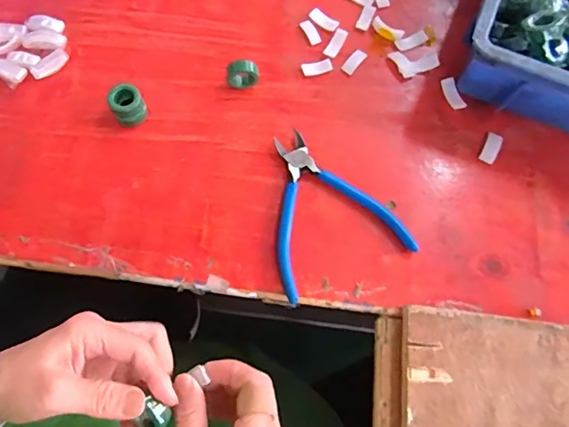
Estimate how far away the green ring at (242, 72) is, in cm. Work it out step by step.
Edge pixels: (226, 74), (259, 74)
Real span across the line of sight ≈ 3.2 cm
Apparent span = 259 − 226 = 33 px
Focal length ≈ 490 px
Distance = focal length × real span ÷ apparent span = 490 × 3.2 ÷ 33 = 47.5 cm
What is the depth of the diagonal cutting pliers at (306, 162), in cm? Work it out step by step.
Edge pixels: (274, 140), (417, 251)
Real span across the line of sight ≈ 15.9 cm
Apparent span = √((417 − 274)² + (251 − 140)²) = 181 px
Distance = focal length × real span ÷ apparent span = 490 × 15.9 ÷ 181 = 43.0 cm
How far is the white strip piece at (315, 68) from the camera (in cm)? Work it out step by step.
Edge pixels: (301, 71), (332, 65)
Real span across the line of sight ≈ 3.2 cm
Apparent span = √((332 − 301)² + (71 − 65)²) = 32 px
Distance = focal length × real span ÷ apparent span = 490 × 3.2 ÷ 32 = 49.0 cm
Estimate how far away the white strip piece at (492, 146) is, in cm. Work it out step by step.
Edge pixels: (497, 134), (485, 163)
Real span across the line of sight ≈ 3.0 cm
Apparent span = √((497 − 485)² + (163 − 134)²) = 31 px
Distance = focal length × real span ÷ apparent span = 490 × 3.0 ÷ 31 = 47.4 cm
